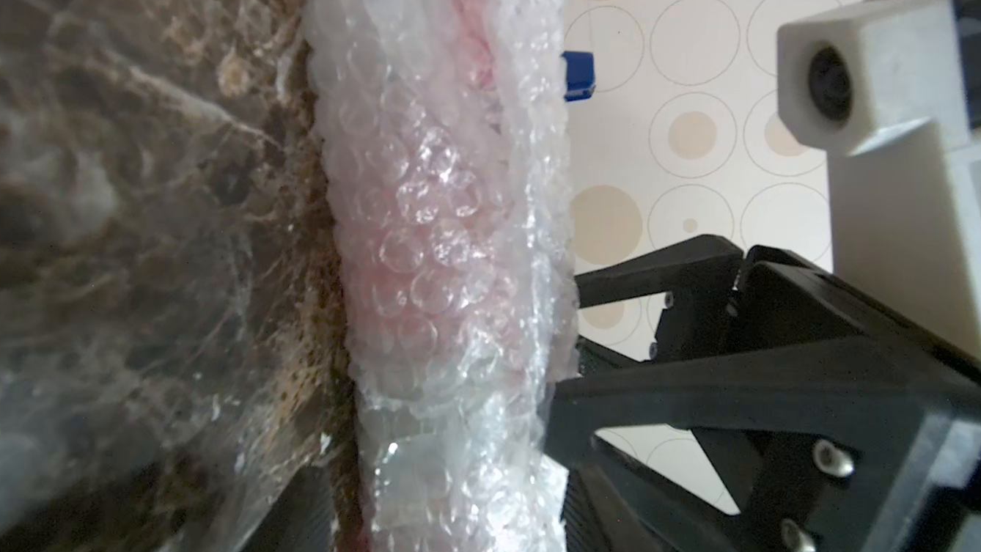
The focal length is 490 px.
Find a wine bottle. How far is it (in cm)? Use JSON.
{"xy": [413, 266], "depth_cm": 10.9}
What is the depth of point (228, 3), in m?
0.09
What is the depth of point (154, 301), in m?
0.07
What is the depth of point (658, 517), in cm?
12.2
